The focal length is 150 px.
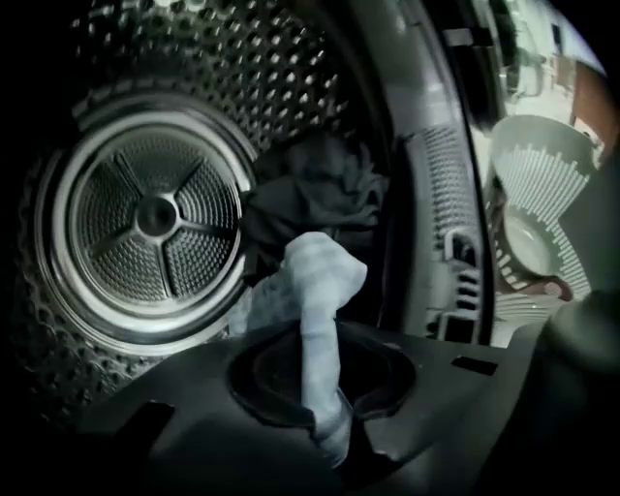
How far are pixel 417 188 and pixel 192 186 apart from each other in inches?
16.81

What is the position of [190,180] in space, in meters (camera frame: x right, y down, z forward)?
(-0.295, -0.160, 0.274)

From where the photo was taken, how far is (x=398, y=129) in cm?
11.8

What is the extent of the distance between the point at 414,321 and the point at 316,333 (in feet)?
0.20

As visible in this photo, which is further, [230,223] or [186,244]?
[230,223]

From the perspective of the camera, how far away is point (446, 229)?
0.255ft

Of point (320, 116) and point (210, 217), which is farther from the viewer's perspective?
point (210, 217)

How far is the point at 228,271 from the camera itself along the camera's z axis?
1.143 ft

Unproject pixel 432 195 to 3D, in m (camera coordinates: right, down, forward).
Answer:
(0.090, -0.039, 0.090)

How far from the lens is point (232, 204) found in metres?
0.36

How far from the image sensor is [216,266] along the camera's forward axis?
1.094ft

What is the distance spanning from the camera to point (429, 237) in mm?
82

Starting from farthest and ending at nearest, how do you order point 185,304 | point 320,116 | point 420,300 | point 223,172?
1. point 223,172
2. point 185,304
3. point 320,116
4. point 420,300

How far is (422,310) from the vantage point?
0.223 feet

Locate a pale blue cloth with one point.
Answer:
[321,281]

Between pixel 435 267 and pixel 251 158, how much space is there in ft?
1.50

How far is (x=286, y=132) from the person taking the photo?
10.95 inches

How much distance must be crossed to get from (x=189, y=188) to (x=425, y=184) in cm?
43.4
